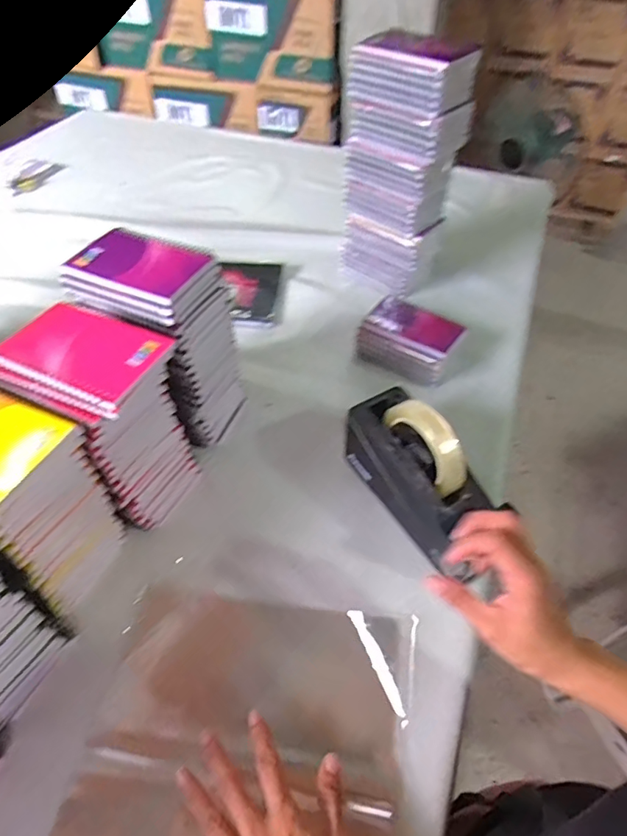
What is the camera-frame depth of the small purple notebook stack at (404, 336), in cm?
71.7
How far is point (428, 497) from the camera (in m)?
0.484
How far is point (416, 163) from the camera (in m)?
0.692
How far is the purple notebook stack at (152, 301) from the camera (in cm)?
56.9
